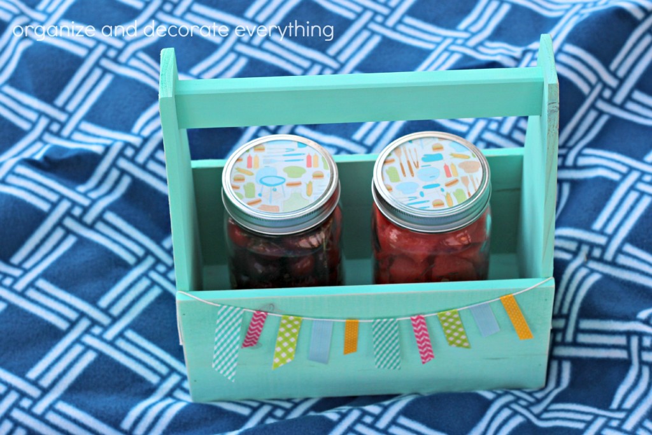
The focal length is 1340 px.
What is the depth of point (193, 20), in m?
1.381
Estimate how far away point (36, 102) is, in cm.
131.6
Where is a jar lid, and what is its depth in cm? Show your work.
Location: (432, 182)
Edges: (374, 178), (490, 186)
Size in the image = √((490 - 374)² + (186 - 178)²) = 116 px
Actual size ≈ 9.0 cm
Distance from the camera = focal length × actual size / size in the image = 1340 × 9.0 / 116 = 104.0 cm
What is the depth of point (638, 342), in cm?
110.4
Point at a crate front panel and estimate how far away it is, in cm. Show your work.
Location: (360, 368)
Edges: (185, 349), (547, 336)
Size in the image = √((547 - 185)² + (349 - 336)²) = 362 px
Actual size ≈ 28.7 cm
Distance from the camera = focal length × actual size / size in the image = 1340 × 28.7 / 362 = 106.2 cm
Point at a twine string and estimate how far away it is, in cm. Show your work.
Location: (370, 321)
Edges: (180, 292), (550, 279)
Size in the image = √((550 - 180)² + (292 - 279)²) = 370 px
Actual size ≈ 28.6 cm
Distance from the camera = focal length × actual size / size in the image = 1340 × 28.6 / 370 = 103.6 cm
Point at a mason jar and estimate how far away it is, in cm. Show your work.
Location: (281, 214)
Edges: (275, 134), (288, 286)
Size in the image = √((288 - 275)² + (286 - 134)²) = 153 px
Actual size ≈ 11.9 cm
Distance from the camera = focal length × actual size / size in the image = 1340 × 11.9 / 153 = 104.2 cm
